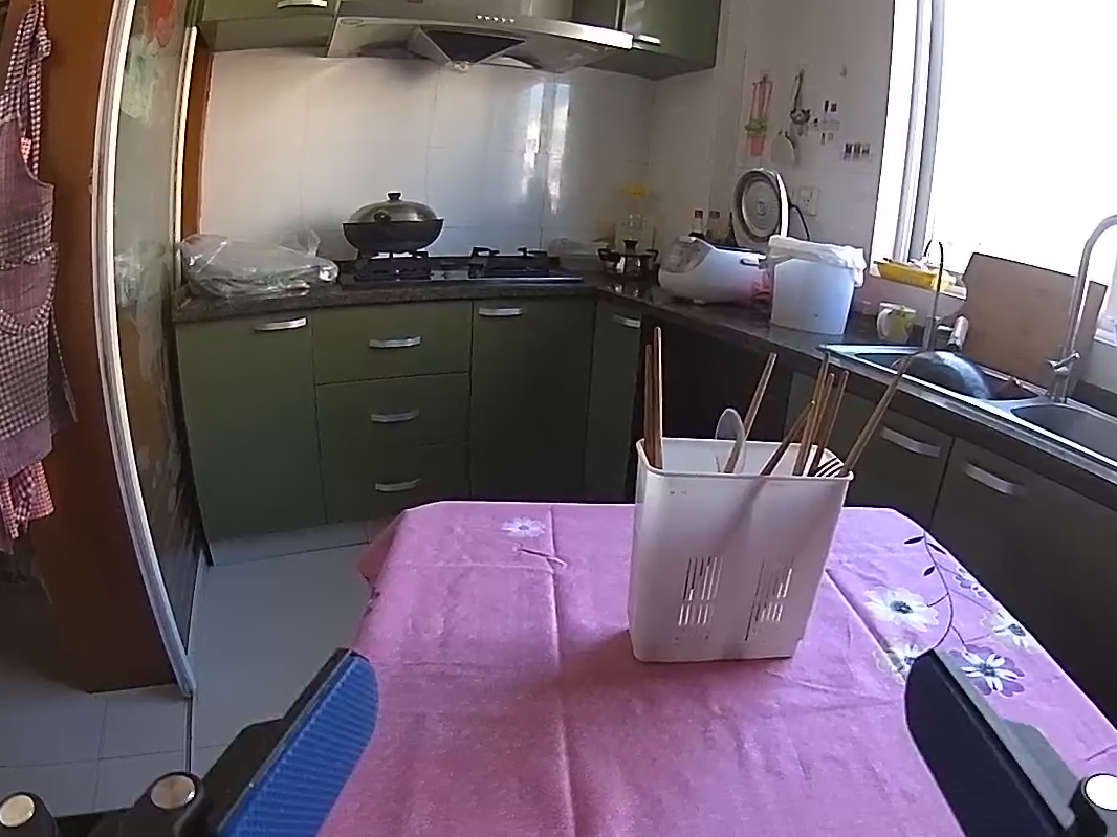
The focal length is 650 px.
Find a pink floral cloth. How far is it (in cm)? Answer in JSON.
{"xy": [645, 798], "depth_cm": 34.8}
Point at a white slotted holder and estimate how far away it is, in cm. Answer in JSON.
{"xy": [736, 554], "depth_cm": 43.1}
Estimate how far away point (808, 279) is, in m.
1.430
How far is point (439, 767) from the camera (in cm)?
34.9
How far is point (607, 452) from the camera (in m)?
2.036
